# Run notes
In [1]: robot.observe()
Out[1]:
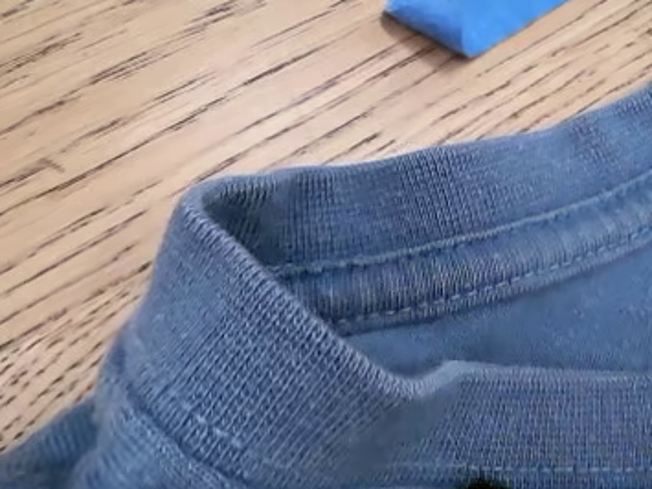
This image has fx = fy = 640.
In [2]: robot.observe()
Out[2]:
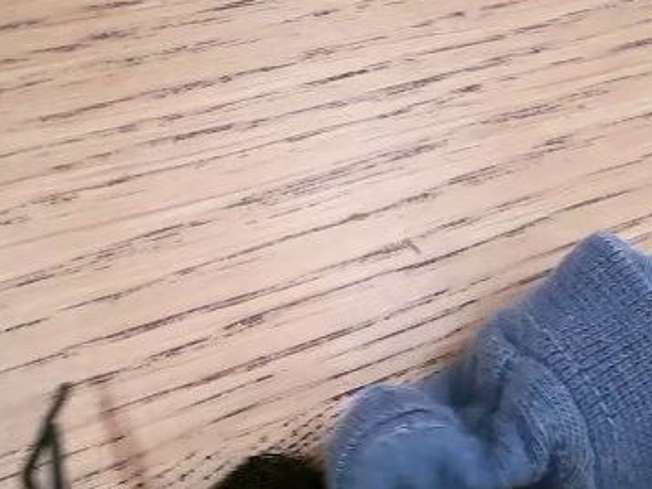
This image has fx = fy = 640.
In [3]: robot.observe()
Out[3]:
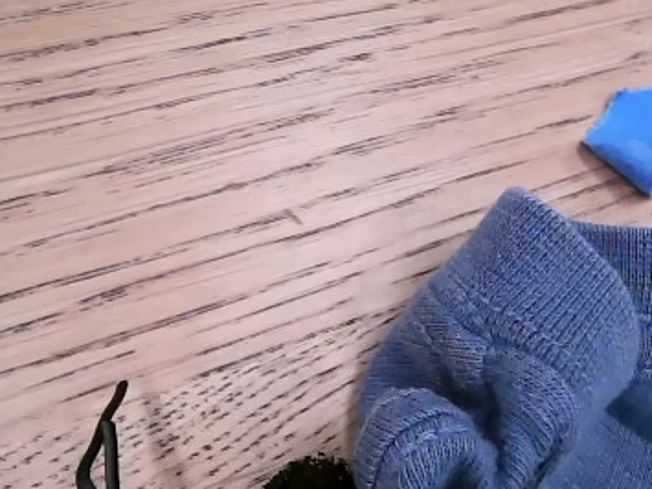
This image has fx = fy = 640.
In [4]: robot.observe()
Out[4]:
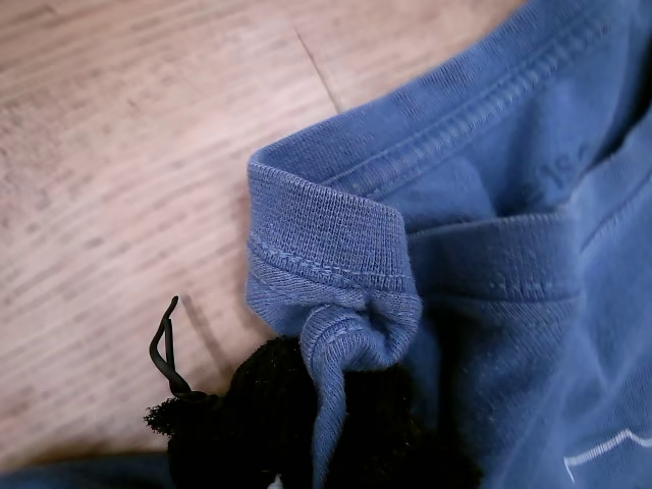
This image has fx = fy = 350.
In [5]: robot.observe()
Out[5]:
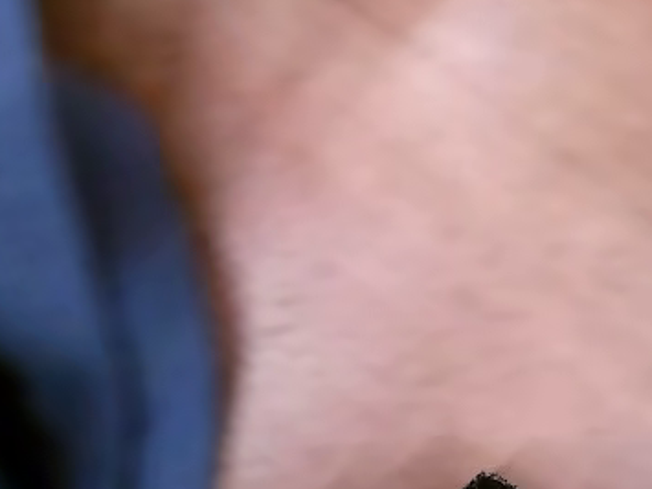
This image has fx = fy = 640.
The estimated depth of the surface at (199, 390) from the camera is 3.7 inches.
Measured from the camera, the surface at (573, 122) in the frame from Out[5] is 3.7 inches away.
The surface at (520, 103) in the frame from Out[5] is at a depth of 3.8 inches.
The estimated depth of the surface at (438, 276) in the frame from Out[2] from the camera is 3.7 inches.
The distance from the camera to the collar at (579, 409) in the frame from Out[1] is 3.2 inches.
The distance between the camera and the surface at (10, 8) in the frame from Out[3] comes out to 3.7 inches.
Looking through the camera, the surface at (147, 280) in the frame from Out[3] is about 3.4 inches away.
